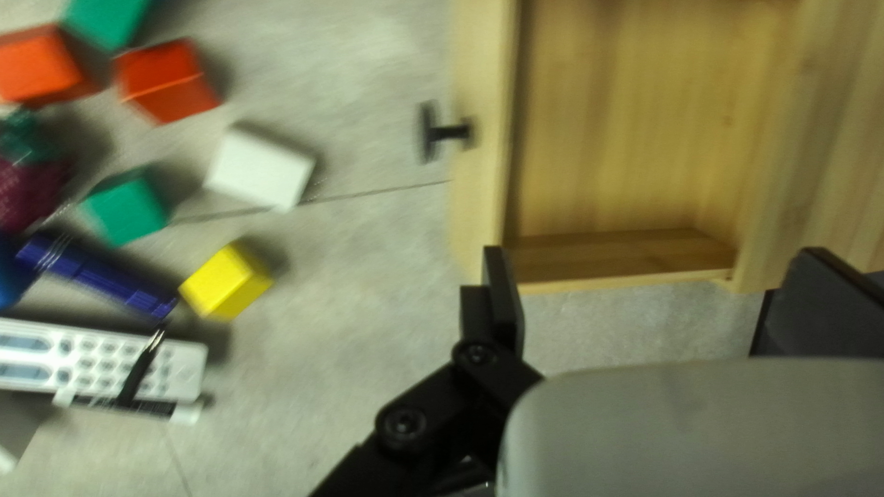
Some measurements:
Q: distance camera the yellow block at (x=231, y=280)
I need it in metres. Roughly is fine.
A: The camera is 0.32 m from the yellow block at (x=231, y=280).
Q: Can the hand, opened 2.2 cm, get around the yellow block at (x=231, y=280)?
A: No
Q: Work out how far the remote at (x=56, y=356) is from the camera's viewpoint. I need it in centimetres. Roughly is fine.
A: The camera is 32 cm from the remote at (x=56, y=356).
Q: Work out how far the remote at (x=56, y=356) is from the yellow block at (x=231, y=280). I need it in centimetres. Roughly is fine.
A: It's about 12 cm.
